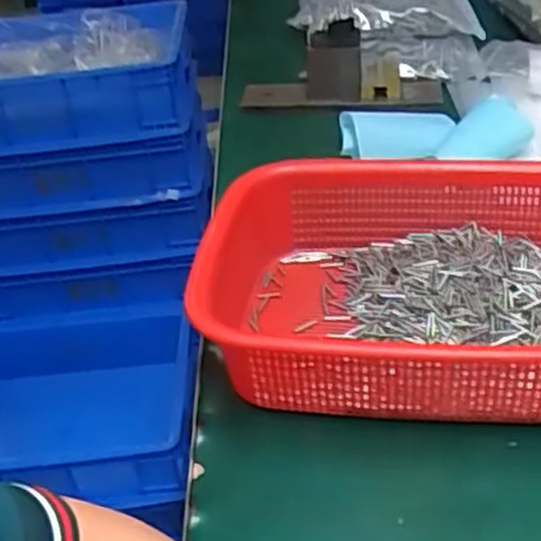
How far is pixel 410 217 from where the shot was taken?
0.576m

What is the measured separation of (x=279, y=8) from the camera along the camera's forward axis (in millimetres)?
1439

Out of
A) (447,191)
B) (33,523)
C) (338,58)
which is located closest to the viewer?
(33,523)

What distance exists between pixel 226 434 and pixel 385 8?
594 mm

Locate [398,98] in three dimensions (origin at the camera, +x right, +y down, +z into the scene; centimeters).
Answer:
(13.4, -17.9, 79.7)

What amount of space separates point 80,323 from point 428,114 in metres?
0.746

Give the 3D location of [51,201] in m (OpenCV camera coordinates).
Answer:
(-0.325, -0.104, 1.169)

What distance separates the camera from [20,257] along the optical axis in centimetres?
122.2

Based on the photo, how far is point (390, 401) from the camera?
438 millimetres

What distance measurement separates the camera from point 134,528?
35.1 cm

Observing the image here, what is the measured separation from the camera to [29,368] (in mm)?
1296

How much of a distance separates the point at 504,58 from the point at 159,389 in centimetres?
77.7

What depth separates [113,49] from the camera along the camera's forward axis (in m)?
1.174

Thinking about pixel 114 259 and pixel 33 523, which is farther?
pixel 114 259

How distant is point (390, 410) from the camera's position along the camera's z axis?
44.3 centimetres

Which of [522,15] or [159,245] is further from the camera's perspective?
[159,245]

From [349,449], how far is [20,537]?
0.191m

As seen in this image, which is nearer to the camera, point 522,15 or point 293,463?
point 293,463

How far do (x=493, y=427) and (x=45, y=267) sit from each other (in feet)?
3.053

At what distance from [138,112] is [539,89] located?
0.566m

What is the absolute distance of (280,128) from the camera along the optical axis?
0.835 meters

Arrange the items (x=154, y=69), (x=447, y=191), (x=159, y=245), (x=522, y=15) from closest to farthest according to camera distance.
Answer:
(x=447, y=191) < (x=522, y=15) < (x=154, y=69) < (x=159, y=245)

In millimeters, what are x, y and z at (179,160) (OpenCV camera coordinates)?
(-133, -163, 1144)
